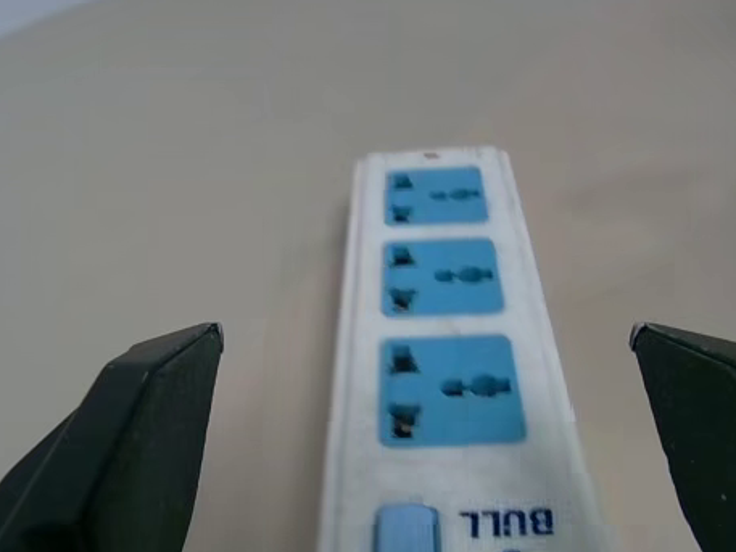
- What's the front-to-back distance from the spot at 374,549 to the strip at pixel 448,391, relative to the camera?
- The strip at pixel 448,391 is farther by 0.031 meters.
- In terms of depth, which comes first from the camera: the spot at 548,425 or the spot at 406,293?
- The spot at 548,425 is closer.
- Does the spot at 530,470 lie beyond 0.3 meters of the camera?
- no
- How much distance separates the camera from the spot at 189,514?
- It's about 0.086 meters away.
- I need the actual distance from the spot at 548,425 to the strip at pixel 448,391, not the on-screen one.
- They're about 0.024 meters apart.
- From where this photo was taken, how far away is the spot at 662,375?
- The camera is 0.097 meters from the spot at 662,375.
